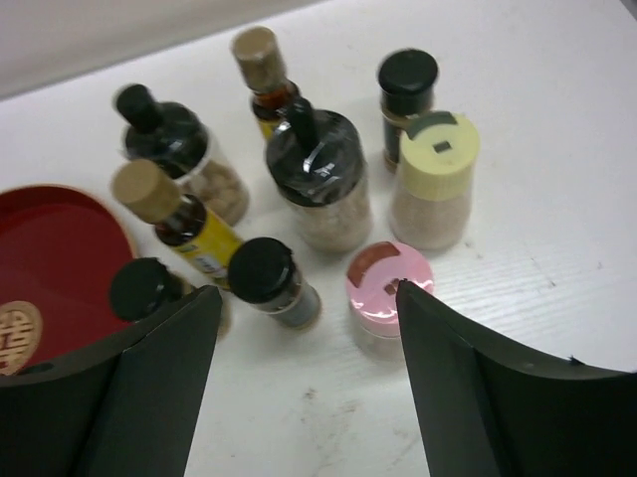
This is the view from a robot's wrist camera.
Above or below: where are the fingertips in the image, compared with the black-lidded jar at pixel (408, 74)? below
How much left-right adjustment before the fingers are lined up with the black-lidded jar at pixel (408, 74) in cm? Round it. 7 cm to the right
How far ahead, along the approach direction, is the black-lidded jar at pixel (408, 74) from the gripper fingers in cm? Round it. 17 cm
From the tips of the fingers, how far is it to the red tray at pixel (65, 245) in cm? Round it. 34 cm
